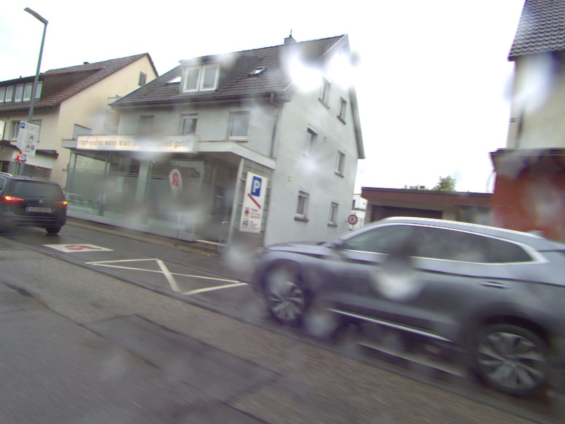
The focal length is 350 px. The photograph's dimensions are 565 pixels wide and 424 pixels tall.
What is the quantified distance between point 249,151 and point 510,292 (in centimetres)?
958

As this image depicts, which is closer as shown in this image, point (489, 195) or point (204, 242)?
point (489, 195)

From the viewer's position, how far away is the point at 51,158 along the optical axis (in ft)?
71.3

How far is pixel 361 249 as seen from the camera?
4463 mm

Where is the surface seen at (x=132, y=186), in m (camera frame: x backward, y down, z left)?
(-14.27, -0.97, 6.01)

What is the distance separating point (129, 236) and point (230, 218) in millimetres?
3757

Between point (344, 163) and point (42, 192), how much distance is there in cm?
1388

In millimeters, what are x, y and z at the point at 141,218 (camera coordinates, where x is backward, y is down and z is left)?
(-13753, 257, 5464)

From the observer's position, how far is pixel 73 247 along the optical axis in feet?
31.0

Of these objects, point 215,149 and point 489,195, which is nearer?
point 489,195

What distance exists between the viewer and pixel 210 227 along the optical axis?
48.4 ft

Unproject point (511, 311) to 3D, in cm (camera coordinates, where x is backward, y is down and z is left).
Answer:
(-341, 97, -231)

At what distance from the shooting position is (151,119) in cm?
2008

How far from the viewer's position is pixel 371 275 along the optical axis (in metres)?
4.25

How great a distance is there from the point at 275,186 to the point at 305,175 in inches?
97.1

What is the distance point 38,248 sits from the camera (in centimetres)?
867

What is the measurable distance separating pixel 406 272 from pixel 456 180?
48.3 ft

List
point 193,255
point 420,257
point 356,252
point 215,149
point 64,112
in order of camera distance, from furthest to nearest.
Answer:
1. point 64,112
2. point 215,149
3. point 193,255
4. point 356,252
5. point 420,257

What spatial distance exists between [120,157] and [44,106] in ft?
30.2

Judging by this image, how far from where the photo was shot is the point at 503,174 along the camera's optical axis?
7.58 metres

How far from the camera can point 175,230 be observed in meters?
12.7

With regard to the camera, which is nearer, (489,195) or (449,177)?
(489,195)

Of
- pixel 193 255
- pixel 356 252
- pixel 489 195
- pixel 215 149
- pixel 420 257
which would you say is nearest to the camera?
pixel 420 257
